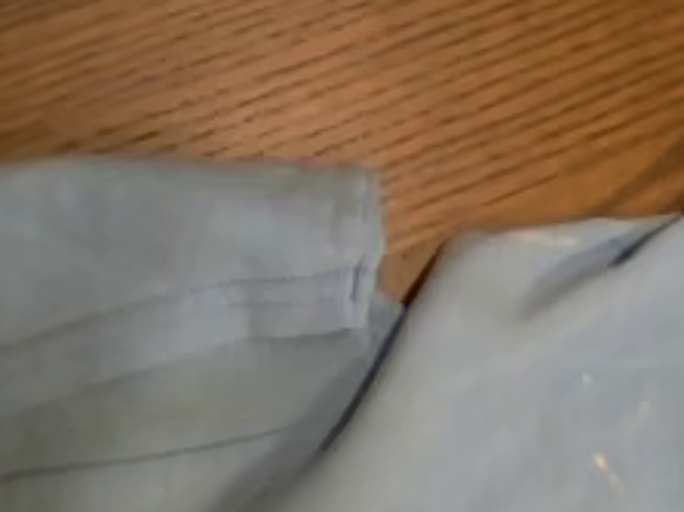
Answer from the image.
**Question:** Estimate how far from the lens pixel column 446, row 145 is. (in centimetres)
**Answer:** 25.7

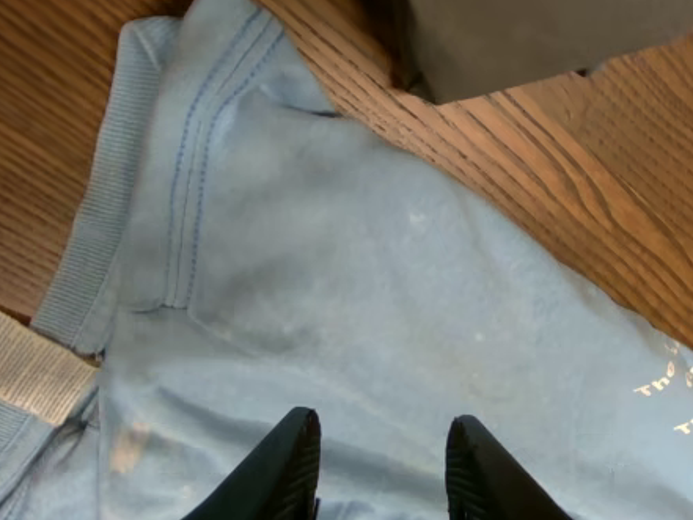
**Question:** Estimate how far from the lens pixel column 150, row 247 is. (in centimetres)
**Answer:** 17.5

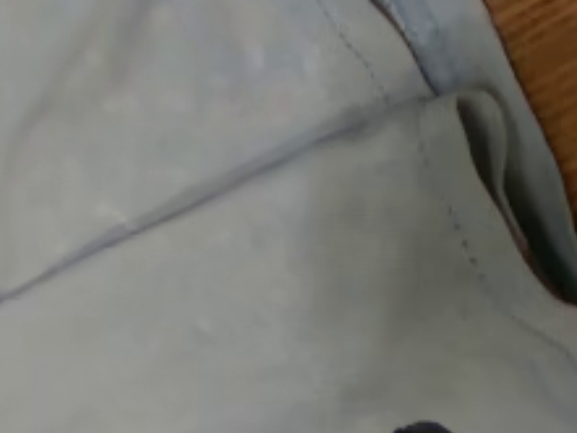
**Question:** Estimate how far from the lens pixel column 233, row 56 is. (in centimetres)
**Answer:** 17.9

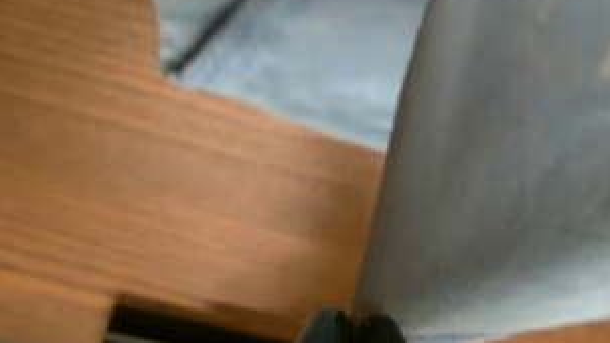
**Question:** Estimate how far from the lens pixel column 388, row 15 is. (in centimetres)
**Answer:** 26.6

